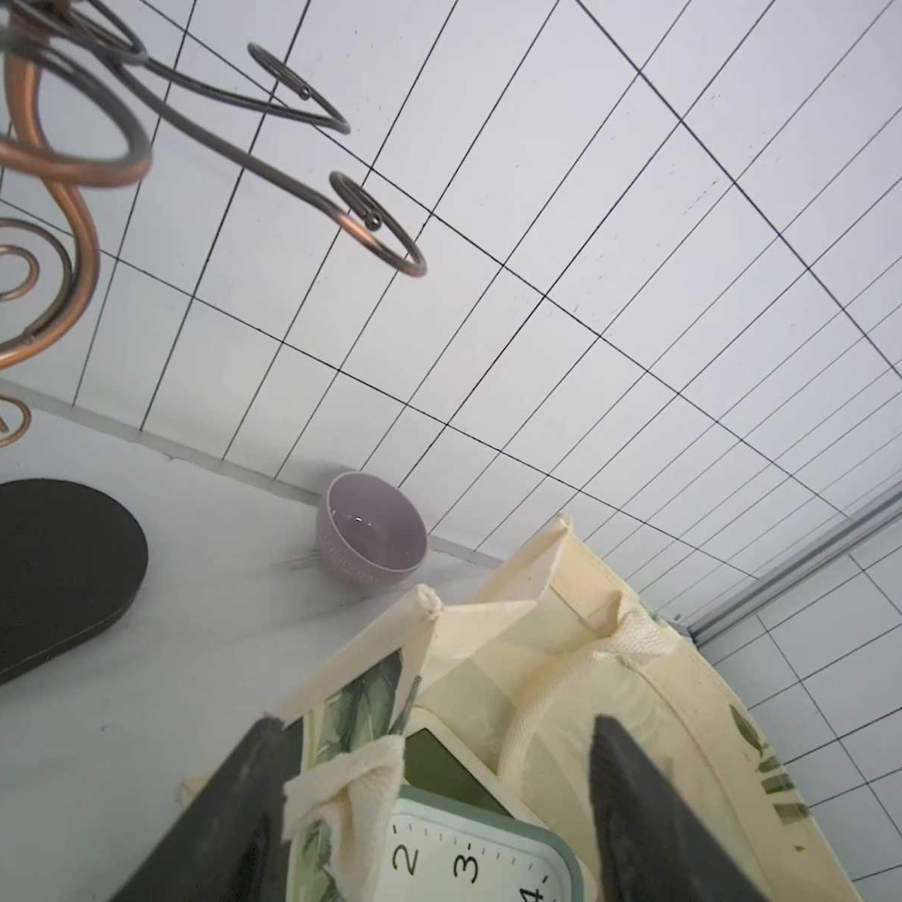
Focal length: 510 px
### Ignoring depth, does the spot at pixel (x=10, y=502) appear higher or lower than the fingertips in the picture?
higher

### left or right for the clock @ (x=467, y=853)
right

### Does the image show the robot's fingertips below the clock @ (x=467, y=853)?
no

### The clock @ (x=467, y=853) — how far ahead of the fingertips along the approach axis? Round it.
roughly 6 cm

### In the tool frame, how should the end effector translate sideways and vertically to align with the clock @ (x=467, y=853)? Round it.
right: 2 cm, down: 16 cm

